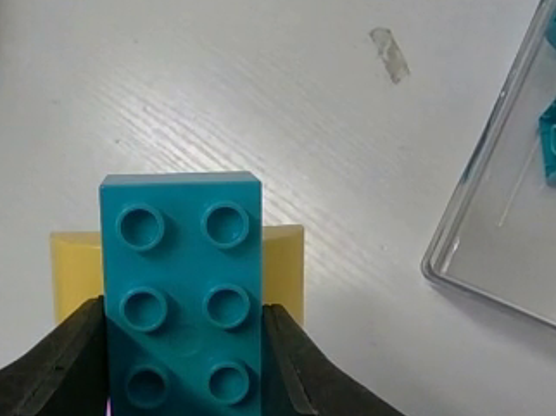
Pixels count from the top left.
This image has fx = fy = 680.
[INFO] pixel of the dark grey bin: No dark grey bin in this image
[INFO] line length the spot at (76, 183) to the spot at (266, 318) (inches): 10.0
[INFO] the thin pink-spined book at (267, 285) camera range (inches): No thin pink-spined book in this image
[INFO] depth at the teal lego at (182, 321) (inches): 5.1
